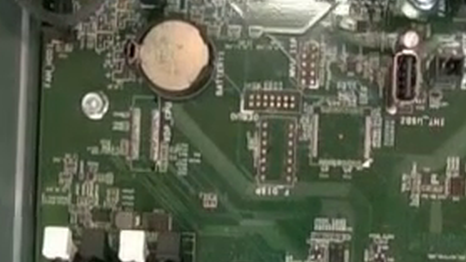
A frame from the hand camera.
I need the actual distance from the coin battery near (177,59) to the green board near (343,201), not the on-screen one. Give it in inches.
~2.4 inches
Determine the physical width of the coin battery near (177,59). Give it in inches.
~0.8 inches
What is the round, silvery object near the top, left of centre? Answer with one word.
Battery
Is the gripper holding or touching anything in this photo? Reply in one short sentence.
No gripper is visible in the photo, and nothing is seen being held or touched.
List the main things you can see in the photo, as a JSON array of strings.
["green circuit board", "coin-cell battery", "screw", "USB port", "pin headers", "white connectors", "black connectors"]
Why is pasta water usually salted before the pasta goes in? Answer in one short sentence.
Salting the water seasons the pasta as it cooks.
